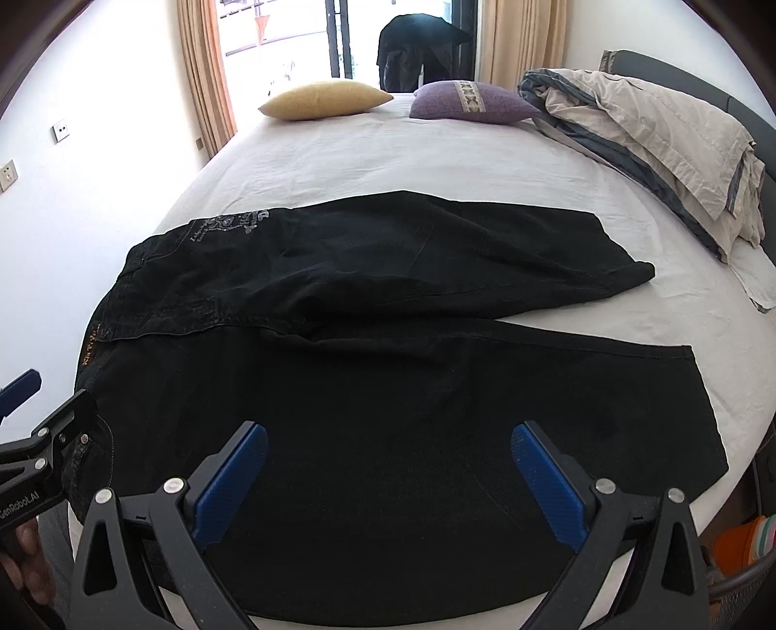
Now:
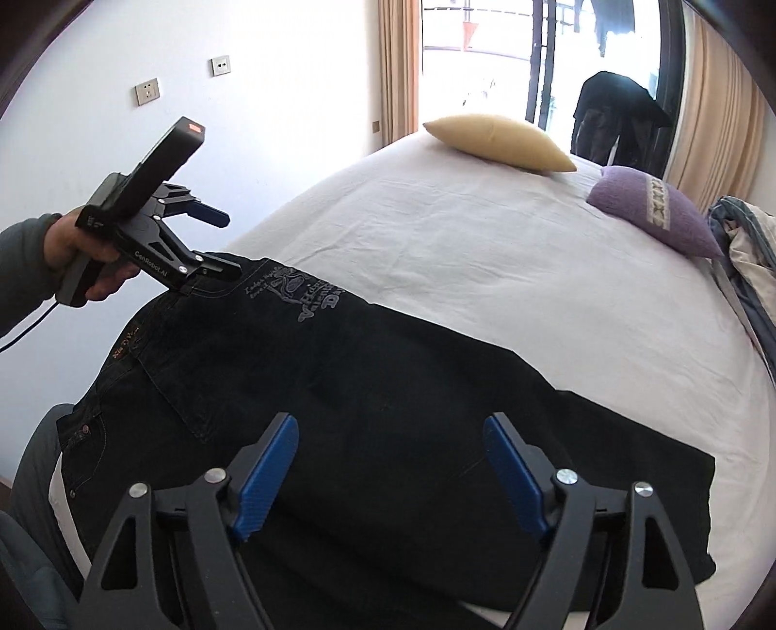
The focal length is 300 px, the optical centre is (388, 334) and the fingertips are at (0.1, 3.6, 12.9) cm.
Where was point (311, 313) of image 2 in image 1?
[253, 225]
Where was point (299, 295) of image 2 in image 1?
[237, 223]
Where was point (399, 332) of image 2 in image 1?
[324, 210]
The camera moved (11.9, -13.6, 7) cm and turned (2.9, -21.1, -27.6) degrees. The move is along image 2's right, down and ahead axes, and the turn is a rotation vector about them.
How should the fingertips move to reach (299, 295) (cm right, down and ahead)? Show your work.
In image 1: (237, 223)
Lens distortion: too large to triangulate
Depth by eye ≈ 32.9 cm
Right of the camera ≈ -10.1 cm
Down from the camera ≈ -4.4 cm
Offset = (right, down, depth) - fingertips = (-10.1, -4.4, 32.9) - (0.1, 3.6, 12.9) = (-10.2, -8.0, 20.0) cm
Is that point where the fingertips would close? no
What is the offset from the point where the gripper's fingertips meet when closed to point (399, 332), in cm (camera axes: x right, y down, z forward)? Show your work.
In image 1: (324, 210)
Lens distortion: too large to triangulate
Depth by eye ≈ 30.6 cm
Right of the camera = (x - centre x) × depth / focal length = (399 - 388) × 30.6 / 300 = 1.1 cm
Down from the camera = (y - centre y) × depth / focal length = (332 - 334) × 30.6 / 300 = -0.2 cm
Offset = (right, down, depth) - fingertips = (1.1, -0.2, 30.6) - (0.1, 3.6, 12.9) = (1.0, -3.8, 17.7) cm
Is that point where the fingertips would close? no
